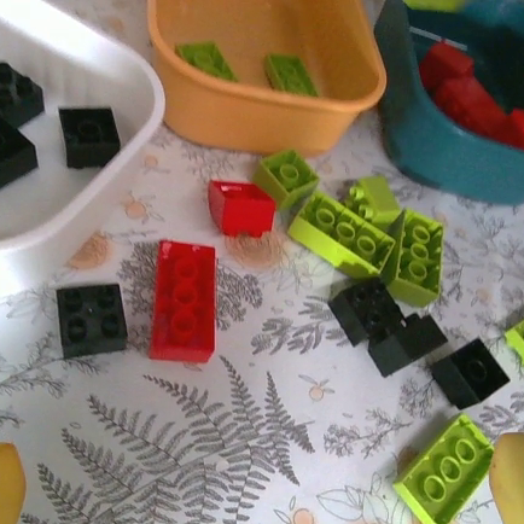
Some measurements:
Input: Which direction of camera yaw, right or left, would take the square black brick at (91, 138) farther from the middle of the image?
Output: right
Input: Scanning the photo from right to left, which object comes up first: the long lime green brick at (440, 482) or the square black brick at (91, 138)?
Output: the long lime green brick
